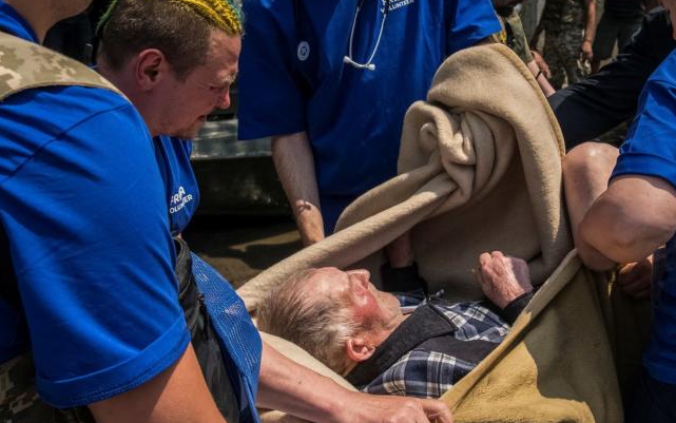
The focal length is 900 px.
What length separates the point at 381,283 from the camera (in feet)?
9.16

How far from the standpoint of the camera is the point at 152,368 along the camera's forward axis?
1.10m

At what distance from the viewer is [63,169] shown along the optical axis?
1.03m

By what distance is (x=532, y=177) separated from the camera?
2.50 m

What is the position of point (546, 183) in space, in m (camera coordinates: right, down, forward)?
(0.58, -0.08, 2.49)

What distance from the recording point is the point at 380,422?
194cm

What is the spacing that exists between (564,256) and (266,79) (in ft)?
3.56

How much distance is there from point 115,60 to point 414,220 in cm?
113

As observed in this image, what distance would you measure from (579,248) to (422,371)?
0.49 meters

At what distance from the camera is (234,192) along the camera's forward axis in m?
6.37

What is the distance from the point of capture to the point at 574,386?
2.14 meters

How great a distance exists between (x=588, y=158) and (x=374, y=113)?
705 millimetres

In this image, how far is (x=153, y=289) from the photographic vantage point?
1102 mm

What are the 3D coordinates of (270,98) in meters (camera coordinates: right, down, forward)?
(-0.22, -0.36, 2.89)

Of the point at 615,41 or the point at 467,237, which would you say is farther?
the point at 615,41

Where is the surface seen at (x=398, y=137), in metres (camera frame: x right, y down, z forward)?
(0.19, -0.24, 2.89)

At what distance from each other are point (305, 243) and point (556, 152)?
0.88m

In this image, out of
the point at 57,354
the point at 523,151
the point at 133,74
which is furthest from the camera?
the point at 523,151

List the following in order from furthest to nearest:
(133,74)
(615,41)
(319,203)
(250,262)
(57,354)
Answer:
(615,41) → (250,262) → (319,203) → (133,74) → (57,354)

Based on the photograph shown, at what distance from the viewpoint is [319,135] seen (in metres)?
2.94

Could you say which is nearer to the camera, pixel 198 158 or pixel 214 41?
pixel 214 41

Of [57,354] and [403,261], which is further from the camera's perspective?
[403,261]

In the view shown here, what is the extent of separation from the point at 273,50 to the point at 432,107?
567 millimetres
